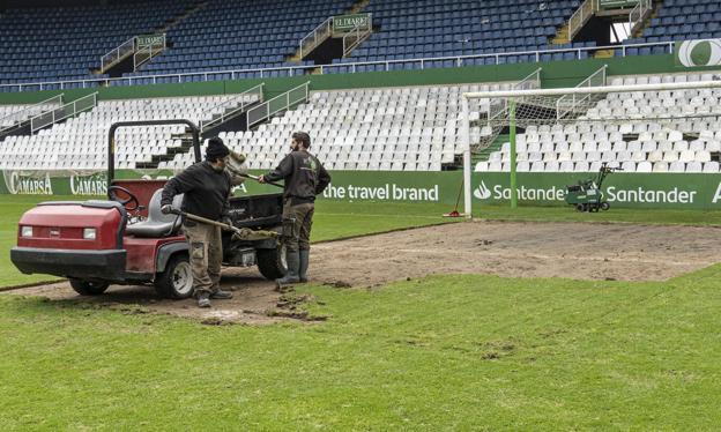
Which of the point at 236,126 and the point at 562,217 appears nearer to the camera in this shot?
the point at 562,217

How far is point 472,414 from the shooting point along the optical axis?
565 cm

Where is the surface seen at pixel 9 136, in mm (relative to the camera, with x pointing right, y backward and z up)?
(-13957, -37438, 3150)

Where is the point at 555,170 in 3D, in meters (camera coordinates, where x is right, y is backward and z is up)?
(4.95, -23.92, 1.16)

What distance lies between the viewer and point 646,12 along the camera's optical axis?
3072cm

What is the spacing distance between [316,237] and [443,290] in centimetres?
688

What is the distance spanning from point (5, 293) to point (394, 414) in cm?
677

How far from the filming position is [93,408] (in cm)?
596

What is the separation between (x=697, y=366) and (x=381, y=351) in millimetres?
2311

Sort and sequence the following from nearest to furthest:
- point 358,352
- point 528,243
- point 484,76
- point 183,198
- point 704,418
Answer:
point 704,418 → point 358,352 → point 183,198 → point 528,243 → point 484,76

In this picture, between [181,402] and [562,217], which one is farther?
[562,217]

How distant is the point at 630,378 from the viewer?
6.34 meters

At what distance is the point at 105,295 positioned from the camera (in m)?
10.7

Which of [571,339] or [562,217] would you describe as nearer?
[571,339]

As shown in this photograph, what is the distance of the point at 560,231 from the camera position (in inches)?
666

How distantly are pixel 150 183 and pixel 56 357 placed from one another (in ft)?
12.4

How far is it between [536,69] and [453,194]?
6613 millimetres

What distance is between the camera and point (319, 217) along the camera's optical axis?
70.5 ft

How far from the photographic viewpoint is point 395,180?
25.7m

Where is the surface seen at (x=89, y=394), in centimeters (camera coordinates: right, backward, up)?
(-181, -630, -120)

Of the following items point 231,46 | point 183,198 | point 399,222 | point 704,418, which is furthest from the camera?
point 231,46

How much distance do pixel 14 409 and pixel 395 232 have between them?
1198cm

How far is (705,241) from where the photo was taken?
14.8m
